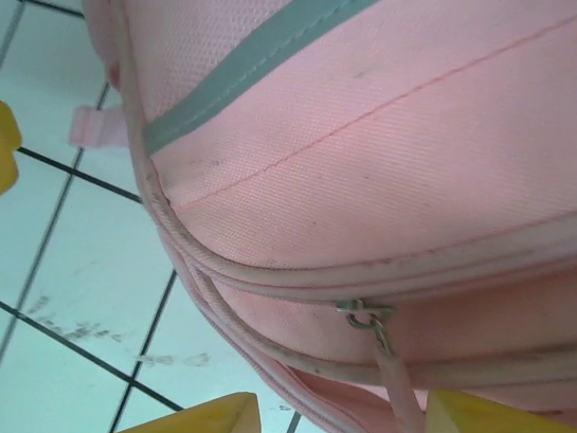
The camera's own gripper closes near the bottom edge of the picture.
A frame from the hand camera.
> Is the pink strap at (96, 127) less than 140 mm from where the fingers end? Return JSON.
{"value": false}
